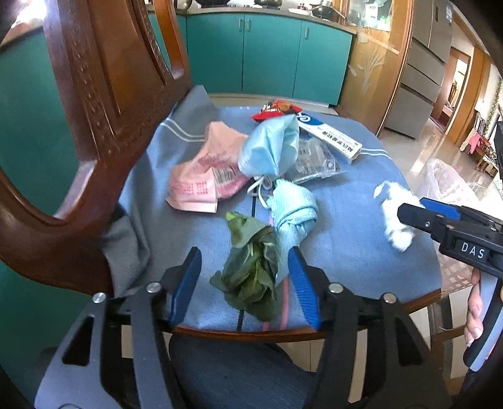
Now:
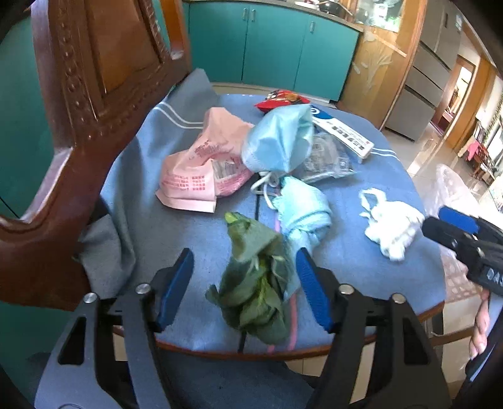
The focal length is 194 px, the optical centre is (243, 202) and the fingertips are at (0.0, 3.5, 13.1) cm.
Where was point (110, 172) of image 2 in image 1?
[126, 181]
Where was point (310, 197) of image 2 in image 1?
[298, 196]
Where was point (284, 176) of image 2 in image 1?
[277, 179]
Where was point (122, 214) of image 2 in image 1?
[137, 216]
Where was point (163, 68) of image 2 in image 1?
[166, 88]
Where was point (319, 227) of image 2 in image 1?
[306, 220]
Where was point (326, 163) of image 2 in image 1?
[315, 165]
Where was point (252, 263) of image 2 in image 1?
[249, 252]
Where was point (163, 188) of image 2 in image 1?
[172, 193]
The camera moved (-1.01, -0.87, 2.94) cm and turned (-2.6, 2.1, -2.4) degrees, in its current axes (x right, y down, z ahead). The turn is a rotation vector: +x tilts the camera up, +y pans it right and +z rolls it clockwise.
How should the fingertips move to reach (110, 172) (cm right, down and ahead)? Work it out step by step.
Match in image 1: (126, 181)
Lens distortion: too large to triangulate
Depth by eye: about 16.3 cm
Right of the camera: about -13.7 cm
Down from the camera: about -3.1 cm
Offset = (right, down, depth) - fingertips = (-13.7, -3.1, 16.3) - (0.0, 3.5, 13.1) = (-13.7, -6.6, 3.2) cm
Would closing now pinch that exact spot? no
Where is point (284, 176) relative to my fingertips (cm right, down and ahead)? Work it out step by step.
Match in image 1: (277, 179)
Lens distortion: too large to triangulate
Depth by eye: about 18.1 cm
Right of the camera = (x - centre x) * depth / focal length = (284 - 243) * 18.1 / 194 = 3.8 cm
Down from the camera = (y - centre y) * depth / focal length = (176 - 202) * 18.1 / 194 = -2.4 cm
Offset = (right, down, depth) - fingertips = (3.8, -2.4, 18.1) - (0.0, 3.5, 13.1) = (3.8, -5.9, 5.0) cm
Would closing now pinch that exact spot? no
